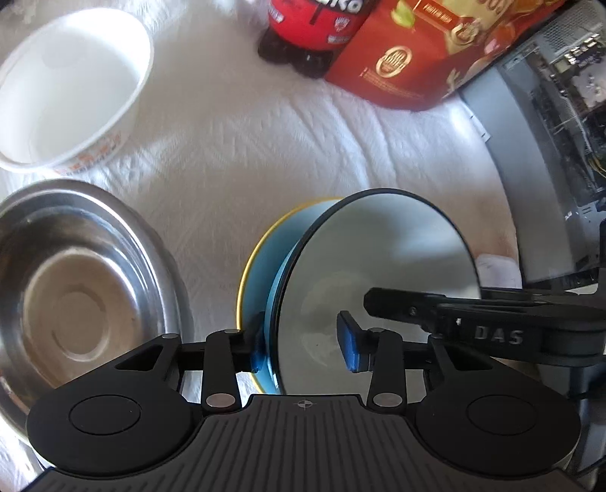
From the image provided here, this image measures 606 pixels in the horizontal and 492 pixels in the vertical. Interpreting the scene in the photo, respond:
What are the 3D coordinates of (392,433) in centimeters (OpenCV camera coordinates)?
(1.9, 3.9, 5.0)

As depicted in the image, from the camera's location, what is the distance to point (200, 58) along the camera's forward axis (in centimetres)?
22.0

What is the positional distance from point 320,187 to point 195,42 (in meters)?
0.20

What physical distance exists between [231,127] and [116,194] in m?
0.12

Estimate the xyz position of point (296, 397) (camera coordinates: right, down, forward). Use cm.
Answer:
(-0.2, 3.5, 6.3)

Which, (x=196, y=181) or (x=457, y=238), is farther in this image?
(x=196, y=181)

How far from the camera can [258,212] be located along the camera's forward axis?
0.754 ft

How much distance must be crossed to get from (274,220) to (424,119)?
0.907ft

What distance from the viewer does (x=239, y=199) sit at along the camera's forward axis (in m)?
0.23

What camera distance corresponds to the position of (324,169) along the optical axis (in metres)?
0.26

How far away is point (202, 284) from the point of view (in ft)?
0.66

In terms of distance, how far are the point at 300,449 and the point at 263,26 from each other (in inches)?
15.25

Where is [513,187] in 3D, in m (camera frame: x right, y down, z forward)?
(0.298, -0.093, 0.319)

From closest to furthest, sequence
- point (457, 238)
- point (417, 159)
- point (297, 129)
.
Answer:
point (457, 238) → point (297, 129) → point (417, 159)

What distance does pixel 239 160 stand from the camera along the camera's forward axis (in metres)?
0.23

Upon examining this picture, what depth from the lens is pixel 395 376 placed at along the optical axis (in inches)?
2.78

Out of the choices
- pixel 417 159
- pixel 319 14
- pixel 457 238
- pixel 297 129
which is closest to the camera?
pixel 457 238

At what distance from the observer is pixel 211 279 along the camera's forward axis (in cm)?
20.5

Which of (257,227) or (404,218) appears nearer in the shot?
(404,218)

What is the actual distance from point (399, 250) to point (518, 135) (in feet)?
1.06

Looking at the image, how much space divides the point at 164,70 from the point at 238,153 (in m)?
0.12

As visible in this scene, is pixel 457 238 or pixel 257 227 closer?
pixel 457 238

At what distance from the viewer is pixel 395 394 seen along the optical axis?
0.208 ft
